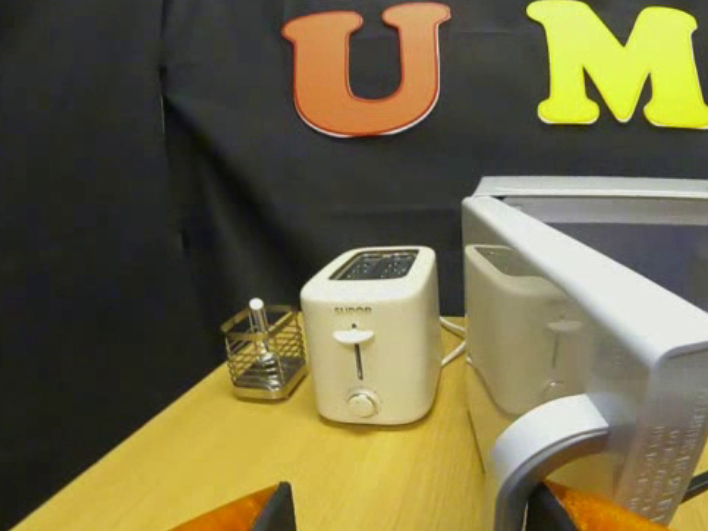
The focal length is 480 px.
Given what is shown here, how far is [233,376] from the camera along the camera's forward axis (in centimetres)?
53.2

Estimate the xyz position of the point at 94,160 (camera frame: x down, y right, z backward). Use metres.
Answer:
(-0.206, -0.449, -0.699)

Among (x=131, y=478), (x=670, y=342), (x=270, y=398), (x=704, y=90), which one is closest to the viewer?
(x=670, y=342)

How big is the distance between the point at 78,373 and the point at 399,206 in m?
0.651

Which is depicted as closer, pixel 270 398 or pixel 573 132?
pixel 270 398

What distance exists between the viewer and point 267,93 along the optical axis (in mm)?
822

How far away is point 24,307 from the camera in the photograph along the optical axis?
60.4 cm

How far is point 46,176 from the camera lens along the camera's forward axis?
2.050 feet

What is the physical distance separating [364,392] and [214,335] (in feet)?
1.879

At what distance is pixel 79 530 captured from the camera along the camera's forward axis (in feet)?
0.943

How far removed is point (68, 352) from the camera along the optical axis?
0.669 meters

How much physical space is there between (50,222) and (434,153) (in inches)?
26.00

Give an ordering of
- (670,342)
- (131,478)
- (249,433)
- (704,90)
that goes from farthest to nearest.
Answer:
(704,90), (249,433), (131,478), (670,342)

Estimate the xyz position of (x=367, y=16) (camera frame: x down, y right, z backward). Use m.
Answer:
(-0.531, 0.007, -0.769)

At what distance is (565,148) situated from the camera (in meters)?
0.735

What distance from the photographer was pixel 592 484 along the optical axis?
4.72 inches

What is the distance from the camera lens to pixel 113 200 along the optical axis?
738 mm

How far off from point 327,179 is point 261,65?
29.4cm

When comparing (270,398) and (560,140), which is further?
(560,140)

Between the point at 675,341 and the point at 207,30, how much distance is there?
99.8 cm

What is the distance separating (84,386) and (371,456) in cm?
56.6

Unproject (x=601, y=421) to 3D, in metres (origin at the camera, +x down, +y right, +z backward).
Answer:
(0.052, 0.072, -0.116)

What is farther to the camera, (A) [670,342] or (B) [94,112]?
(B) [94,112]
